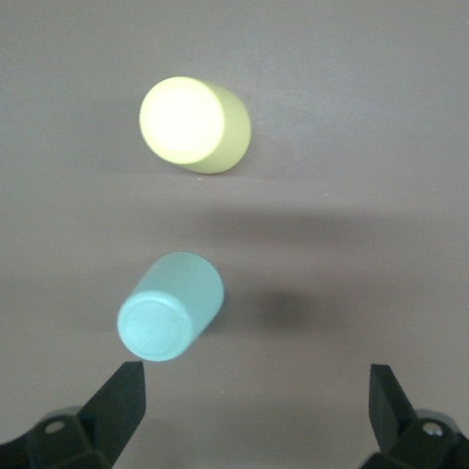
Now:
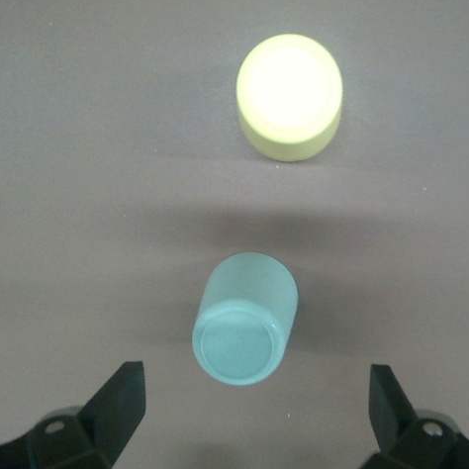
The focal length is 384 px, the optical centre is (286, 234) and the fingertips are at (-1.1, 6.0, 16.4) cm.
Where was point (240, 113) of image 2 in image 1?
[145, 140]
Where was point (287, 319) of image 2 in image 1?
[204, 307]
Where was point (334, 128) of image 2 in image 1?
[240, 146]
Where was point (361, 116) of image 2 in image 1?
[269, 134]
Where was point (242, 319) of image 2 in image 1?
[155, 307]
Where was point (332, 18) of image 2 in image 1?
[239, 51]
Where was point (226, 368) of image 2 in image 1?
[145, 347]
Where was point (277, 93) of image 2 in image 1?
[171, 124]
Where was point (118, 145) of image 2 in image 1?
[63, 163]
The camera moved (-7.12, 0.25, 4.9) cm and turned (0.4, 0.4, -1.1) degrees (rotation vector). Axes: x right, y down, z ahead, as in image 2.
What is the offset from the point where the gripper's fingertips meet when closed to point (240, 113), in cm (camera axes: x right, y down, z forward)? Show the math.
In image 1: (145, 140)
Lens distortion: small
Without the rotation = (145, 140) rotated by (-0.4, -0.4, 1.1) degrees = (144, 140)
Disparity in x = 144 - 240 = -96 px
Pixels from centre = 144 - 286 = -142 px
Depth = (focal length × move right - pixels from centre × move ahead) / disparity = (384 × (-7.12) - (-142) × 4.9) / (-96) = (-2734.08 - (-695.8)) / (-96) = -2038.28 / (-96) = 21.2 cm
Right of the camera = (x - centre x) × depth / focal length = (240 - 286) × 21.2 / 384 = -2.5 cm
Down from the camera = (y - centre y) × depth / focal length = (113 - 234) × 21.2 / 384 = -6.7 cm
From the fingertips = (right, down, depth) - fingertips = (-2.5, -6.7, 21.2) - (-1.1, 6.0, 16.4) = (-1.4, -12.7, 4.8) cm
Between the fingers? no
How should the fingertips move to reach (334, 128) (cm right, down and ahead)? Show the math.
In image 1: (240, 146)
Lens distortion: small
Without the rotation = (240, 146) rotated by (-0.4, -0.4, 1.1) degrees = (239, 148)
Disparity in x = 239 - 334 = -95 px
Pixels from centre = 239 - 286 = -47 px
Depth = (focal length × move right - pixels from centre × move ahead) / disparity = (384 × (-7.12) - (-47) × 4.9) / (-95) = (-2734.08 - (-230.3)) / (-95) = -2503.78 / (-95) = 26.4 cm
Right of the camera = (x - centre x) × depth / focal length = (334 - 286) × 26.4 / 384 = 3.3 cm
Down from the camera = (y - centre y) × depth / focal length = (128 - 234) × 26.4 / 384 = -7.3 cm
From the fingertips = (right, down, depth) - fingertips = (3.3, -7.3, 26.4) - (-1.1, 6.0, 16.4) = (4.4, -13.3, 10.0) cm
Between the fingers? no
